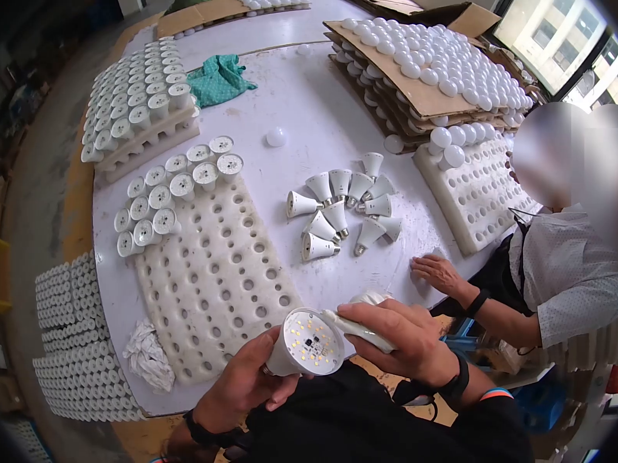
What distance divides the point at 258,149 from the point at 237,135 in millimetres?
97

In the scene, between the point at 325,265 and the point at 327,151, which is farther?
the point at 327,151

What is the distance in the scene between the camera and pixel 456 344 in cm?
113.9

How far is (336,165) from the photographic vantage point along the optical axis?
0.67m

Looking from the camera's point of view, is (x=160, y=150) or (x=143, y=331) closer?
(x=143, y=331)

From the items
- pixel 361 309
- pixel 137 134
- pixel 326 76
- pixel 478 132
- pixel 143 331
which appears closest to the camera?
pixel 361 309

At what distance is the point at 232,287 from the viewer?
51.6cm

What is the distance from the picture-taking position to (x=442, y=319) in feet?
4.27

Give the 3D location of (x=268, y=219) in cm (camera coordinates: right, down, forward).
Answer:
(-10.4, -3.2, 61.2)

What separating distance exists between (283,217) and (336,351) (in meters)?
0.45

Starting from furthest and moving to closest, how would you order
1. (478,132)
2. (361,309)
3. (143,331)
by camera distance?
(478,132)
(143,331)
(361,309)

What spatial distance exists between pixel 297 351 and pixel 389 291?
46.1 cm

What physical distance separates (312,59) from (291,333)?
106.9cm

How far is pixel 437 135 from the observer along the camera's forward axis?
0.58 meters

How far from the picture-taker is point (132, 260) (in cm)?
52.7

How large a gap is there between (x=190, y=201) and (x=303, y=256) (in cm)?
32.8

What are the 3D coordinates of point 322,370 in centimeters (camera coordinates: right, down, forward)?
(1.1, 11.7, 17.7)

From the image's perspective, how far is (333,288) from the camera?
0.57 metres

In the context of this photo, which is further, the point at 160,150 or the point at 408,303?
the point at 160,150

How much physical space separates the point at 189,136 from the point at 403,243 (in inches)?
28.97

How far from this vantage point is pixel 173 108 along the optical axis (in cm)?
53.9

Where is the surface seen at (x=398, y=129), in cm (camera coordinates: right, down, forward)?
(28.6, -32.6, 67.3)

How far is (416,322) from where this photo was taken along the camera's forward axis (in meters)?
0.17
